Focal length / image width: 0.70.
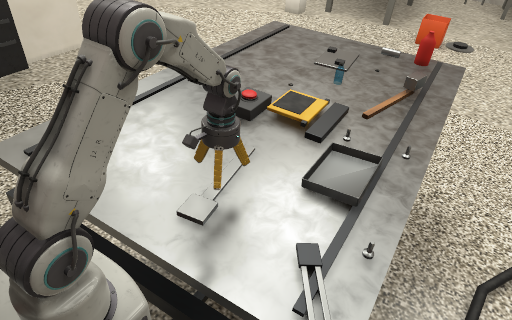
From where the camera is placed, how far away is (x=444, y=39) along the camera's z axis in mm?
4971

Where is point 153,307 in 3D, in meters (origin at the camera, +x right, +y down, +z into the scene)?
(-0.449, 0.647, 1.595)

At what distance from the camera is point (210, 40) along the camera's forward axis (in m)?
4.328

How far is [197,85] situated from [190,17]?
396.9cm

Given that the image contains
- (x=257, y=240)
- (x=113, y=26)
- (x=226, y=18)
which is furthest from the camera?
(x=226, y=18)

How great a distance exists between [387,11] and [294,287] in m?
5.397

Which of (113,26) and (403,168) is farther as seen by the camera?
(403,168)

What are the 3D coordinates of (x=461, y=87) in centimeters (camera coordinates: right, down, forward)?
(210.0, -74.1, 371.7)

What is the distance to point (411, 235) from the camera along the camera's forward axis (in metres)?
2.038

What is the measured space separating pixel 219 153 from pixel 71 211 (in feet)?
1.187

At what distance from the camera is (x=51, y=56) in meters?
3.651

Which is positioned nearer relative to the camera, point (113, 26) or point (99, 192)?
point (113, 26)

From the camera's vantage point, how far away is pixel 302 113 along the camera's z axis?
1249mm

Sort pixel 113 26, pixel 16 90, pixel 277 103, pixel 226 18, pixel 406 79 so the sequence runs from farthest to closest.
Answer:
pixel 226 18, pixel 16 90, pixel 406 79, pixel 277 103, pixel 113 26

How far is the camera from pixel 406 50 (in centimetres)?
450.9

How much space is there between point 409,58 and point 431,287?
114.7cm

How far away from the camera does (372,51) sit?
191.1 cm

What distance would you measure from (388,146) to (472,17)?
6248mm

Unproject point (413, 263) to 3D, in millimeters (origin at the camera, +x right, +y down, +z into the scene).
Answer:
(815, 535, 1882)

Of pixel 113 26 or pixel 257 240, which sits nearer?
pixel 113 26

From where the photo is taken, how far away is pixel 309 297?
2.325 feet

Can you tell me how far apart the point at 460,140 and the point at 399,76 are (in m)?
1.572

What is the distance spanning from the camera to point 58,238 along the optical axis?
0.500 meters
